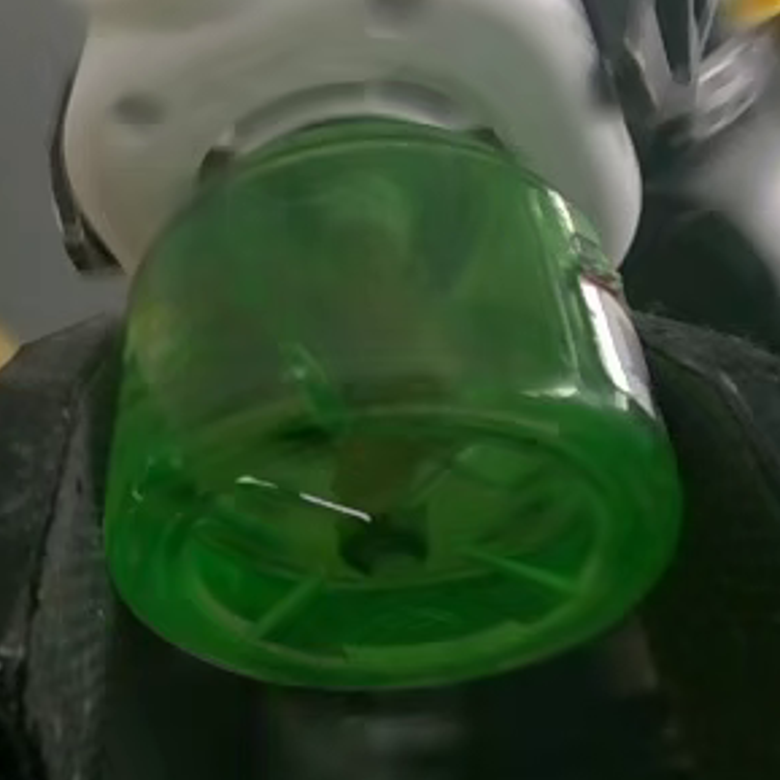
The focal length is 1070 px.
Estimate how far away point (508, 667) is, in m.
0.087
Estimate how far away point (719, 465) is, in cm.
7.3
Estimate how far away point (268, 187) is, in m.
0.083
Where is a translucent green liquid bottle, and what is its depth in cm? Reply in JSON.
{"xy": [395, 462], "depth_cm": 7.4}
